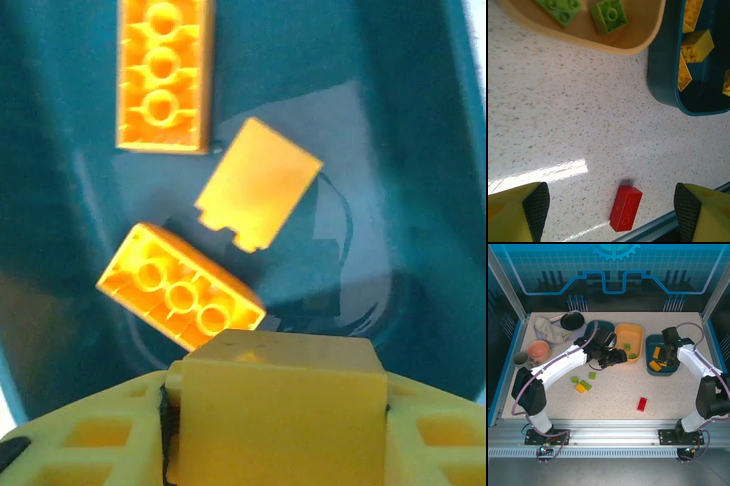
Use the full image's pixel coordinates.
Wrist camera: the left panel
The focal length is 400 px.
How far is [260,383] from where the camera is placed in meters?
0.070

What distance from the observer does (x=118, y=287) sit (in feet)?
0.564

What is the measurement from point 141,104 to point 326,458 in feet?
0.466

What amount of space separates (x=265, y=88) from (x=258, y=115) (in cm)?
1.2

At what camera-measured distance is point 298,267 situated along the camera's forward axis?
17.9 cm

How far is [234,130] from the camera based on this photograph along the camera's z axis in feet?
0.576

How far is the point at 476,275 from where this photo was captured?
0.414 ft

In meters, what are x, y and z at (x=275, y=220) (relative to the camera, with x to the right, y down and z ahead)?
(0.012, -0.009, 0.148)

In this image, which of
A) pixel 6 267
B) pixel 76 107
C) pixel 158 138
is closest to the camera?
pixel 6 267

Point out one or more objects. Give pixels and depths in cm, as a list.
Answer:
- yellow brick (275, 400): 7.0 cm

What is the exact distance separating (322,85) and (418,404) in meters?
0.139

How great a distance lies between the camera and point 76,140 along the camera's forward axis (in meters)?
0.184

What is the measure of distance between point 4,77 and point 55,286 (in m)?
0.086

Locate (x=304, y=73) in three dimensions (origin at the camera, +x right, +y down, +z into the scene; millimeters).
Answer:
(27, -73, 170)

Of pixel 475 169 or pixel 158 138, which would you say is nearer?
pixel 475 169

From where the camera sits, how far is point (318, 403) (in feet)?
0.224

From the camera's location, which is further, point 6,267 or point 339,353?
point 6,267

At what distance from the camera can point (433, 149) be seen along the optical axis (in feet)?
0.433
